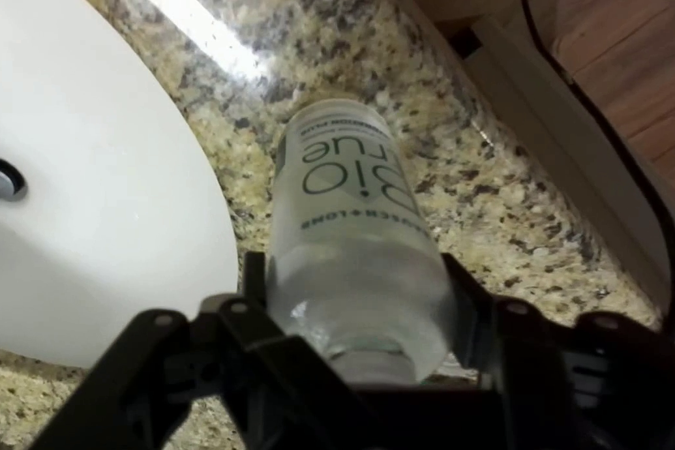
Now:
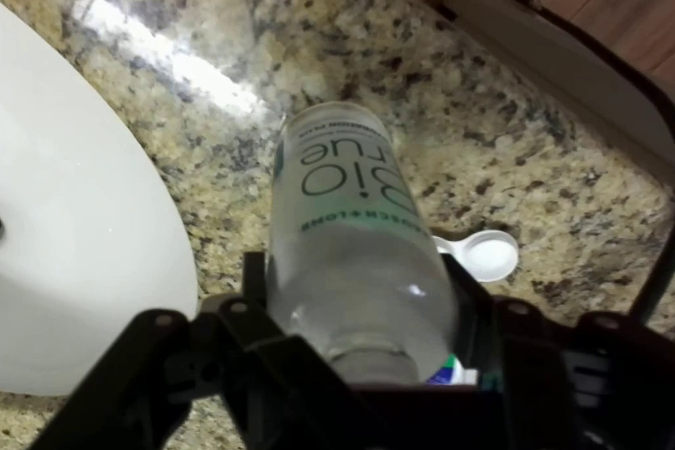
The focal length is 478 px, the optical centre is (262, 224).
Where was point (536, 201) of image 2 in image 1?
[552, 301]
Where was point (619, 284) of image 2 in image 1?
hidden
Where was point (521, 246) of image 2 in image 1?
hidden
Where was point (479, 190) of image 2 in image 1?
[508, 282]
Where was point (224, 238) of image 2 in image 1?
hidden
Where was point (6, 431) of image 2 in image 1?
[11, 390]
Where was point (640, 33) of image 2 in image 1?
[640, 94]
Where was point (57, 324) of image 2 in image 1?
[67, 293]
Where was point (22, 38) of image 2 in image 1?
[134, 72]
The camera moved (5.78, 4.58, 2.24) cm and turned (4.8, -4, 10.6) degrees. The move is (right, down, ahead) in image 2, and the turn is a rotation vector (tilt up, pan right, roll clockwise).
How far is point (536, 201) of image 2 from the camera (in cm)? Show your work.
In image 1: (552, 301)
Lens distortion: small
Corrected for the turn = (552, 301) rotated by (-4.8, 4, -10.6) degrees = (618, 286)
Shift in y = 286 - 201 = 85 px
Pixels from centre = 286 - 224 = 62 px
Depth = (focal length · move down - pixels from centre · move ahead) / shift = (478 · 4.58 - 62 · 2.24) / 85 = (2189.24 - 138.88) / 85 = 2050.36 / 85 = 24.1 cm
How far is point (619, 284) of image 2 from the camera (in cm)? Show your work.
In image 1: hidden, so can't triangulate
Depth by eye ≈ 26.2 cm
